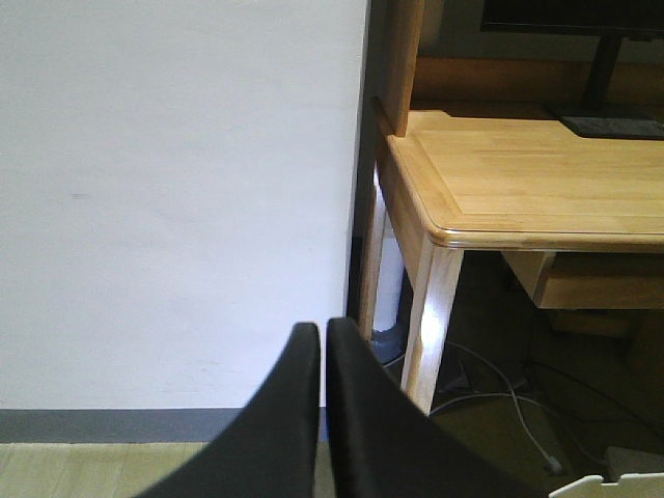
depth from camera for pixel <200, 103>
Answer in a sentence. -> It's roughly 77 centimetres from the lens.
depth from camera for pixel <648, 215>
Answer in a sentence. -> It's roughly 62 centimetres from the lens.
depth from camera for pixel <590, 339>
Answer in a sentence. -> It's roughly 152 centimetres from the lens.
depth from camera for pixel <556, 433>
Answer in a sentence. -> It's roughly 123 centimetres from the lens.
depth from camera for pixel <526, 395>
Answer in a sentence. -> It's roughly 132 centimetres from the lens.
depth from camera for pixel <206, 161>
Answer in a sentence. -> It's roughly 82 centimetres from the lens.
Does pixel <34, 283> sit beyond the 50 centimetres mark from the camera? -> Yes
